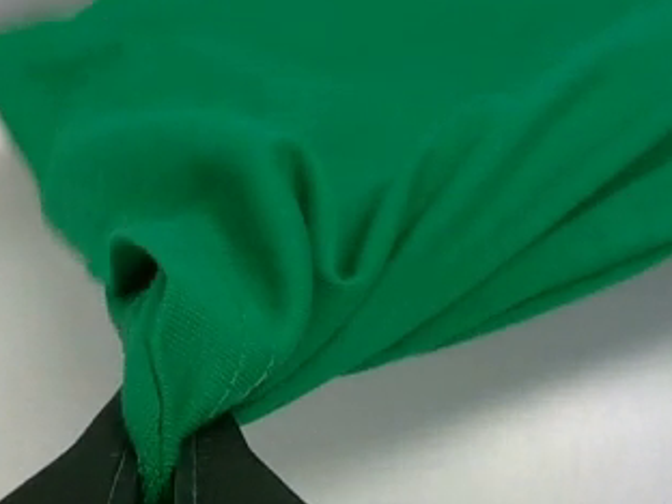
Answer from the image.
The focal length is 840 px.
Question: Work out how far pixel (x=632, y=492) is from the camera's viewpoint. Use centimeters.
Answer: 49.0

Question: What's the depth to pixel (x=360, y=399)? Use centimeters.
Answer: 50.4

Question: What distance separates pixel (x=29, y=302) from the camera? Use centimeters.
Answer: 51.9

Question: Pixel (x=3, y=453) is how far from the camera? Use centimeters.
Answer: 49.5

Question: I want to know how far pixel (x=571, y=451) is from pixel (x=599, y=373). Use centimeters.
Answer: 4.7

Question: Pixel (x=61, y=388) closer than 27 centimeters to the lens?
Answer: no

